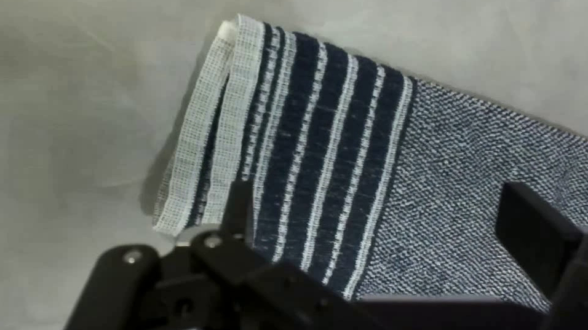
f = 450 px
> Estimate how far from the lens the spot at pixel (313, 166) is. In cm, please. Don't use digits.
twenty-six centimetres
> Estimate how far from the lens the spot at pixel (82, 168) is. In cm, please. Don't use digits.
twenty-three centimetres
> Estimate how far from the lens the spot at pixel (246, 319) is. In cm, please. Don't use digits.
ten centimetres
